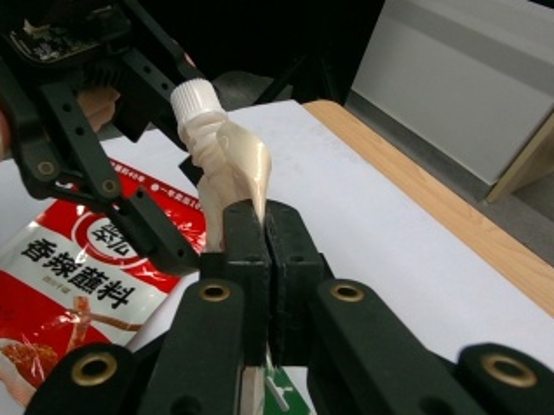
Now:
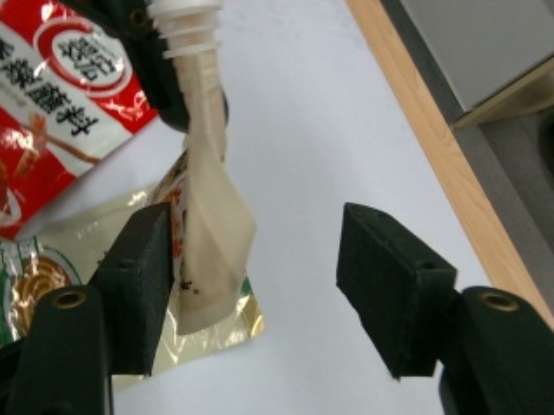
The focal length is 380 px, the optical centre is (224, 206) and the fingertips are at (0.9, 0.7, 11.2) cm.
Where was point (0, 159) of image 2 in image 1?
[51, 347]
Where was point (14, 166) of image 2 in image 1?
[64, 350]
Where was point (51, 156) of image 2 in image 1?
[96, 332]
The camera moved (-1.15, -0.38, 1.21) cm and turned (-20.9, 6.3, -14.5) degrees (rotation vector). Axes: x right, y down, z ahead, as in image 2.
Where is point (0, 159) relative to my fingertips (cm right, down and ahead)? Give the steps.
In image 1: (51, 347)
Lens distortion: small
Corrected for the turn = (51, 347) rotated by (20.9, -6.3, 14.5) degrees = (-6, 155)
Shift in x = -6 - 0 = -6 px, too small to triangulate
Depth by eye ≈ 25.2 cm
Right of the camera = (x - centre x) * depth / focal length = (0 - 224) * 25.2 / 380 = -14.9 cm
Down from the camera = (y - centre y) * depth / focal length = (159 - 206) * 25.2 / 380 = -3.1 cm
From the fingertips = (right, down, depth) - fingertips = (-14.9, -3.1, 25.2) - (0.9, 0.7, 11.2) = (-15.8, -3.8, 14.0) cm
Between the fingers? no
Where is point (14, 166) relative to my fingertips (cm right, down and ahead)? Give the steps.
In image 1: (64, 350)
Lens distortion: small
Corrected for the turn = (64, 350) rotated by (20.9, -6.3, 14.5) degrees = (7, 161)
Shift in x = 7 - 14 = -7 px, too small to triangulate
Depth by eye ≈ 25.4 cm
Right of the camera = (x - centre x) * depth / focal length = (14 - 224) * 25.4 / 380 = -14.0 cm
Down from the camera = (y - centre y) * depth / focal length = (166 - 206) * 25.4 / 380 = -2.7 cm
From the fingertips = (right, down, depth) - fingertips = (-14.0, -2.7, 25.4) - (0.9, 0.7, 11.2) = (-14.9, -3.4, 14.2) cm
Between the fingers? no
